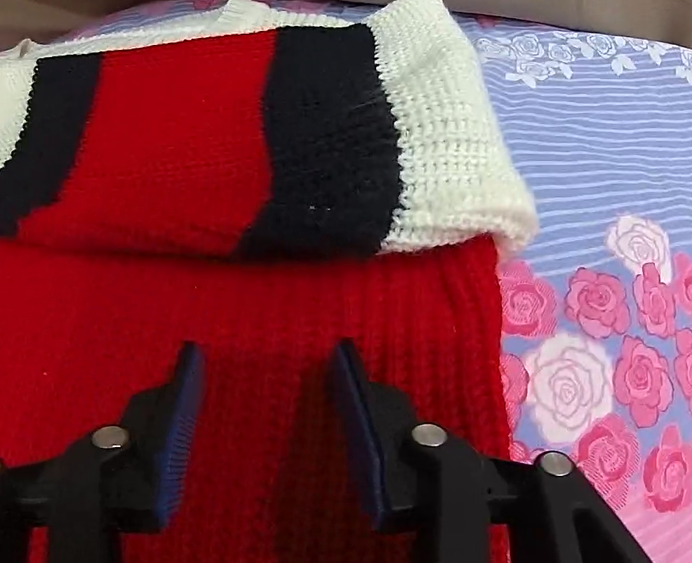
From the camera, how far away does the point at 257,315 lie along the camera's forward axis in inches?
4.89

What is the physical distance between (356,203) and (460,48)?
0.09 metres

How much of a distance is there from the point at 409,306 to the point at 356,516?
0.06 metres

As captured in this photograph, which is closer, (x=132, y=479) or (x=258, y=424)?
(x=132, y=479)

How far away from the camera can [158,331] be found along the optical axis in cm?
12.1

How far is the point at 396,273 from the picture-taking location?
129 millimetres

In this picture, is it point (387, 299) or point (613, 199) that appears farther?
point (613, 199)

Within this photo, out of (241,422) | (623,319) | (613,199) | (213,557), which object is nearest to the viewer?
(213,557)

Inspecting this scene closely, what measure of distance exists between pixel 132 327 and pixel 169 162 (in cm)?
6.0

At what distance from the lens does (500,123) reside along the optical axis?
17.4 centimetres

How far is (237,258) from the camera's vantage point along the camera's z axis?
0.426 feet

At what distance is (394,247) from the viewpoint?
12.5 centimetres

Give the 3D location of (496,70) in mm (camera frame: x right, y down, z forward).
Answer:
(81, -103, 195)

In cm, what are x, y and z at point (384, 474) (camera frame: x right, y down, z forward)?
(0.8, 3.5, 7.4)

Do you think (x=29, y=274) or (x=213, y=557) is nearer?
(x=213, y=557)

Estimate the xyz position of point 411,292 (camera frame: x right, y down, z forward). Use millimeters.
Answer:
(19, 3, 126)

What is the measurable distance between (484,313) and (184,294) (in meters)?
0.09

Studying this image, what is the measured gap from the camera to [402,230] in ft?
0.40

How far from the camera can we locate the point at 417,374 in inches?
4.44

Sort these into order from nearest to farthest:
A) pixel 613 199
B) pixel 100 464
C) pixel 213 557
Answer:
pixel 100 464 < pixel 213 557 < pixel 613 199

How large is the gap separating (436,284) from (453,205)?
2.3 cm

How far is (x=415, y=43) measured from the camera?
6.28 inches

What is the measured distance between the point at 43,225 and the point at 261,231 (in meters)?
0.09
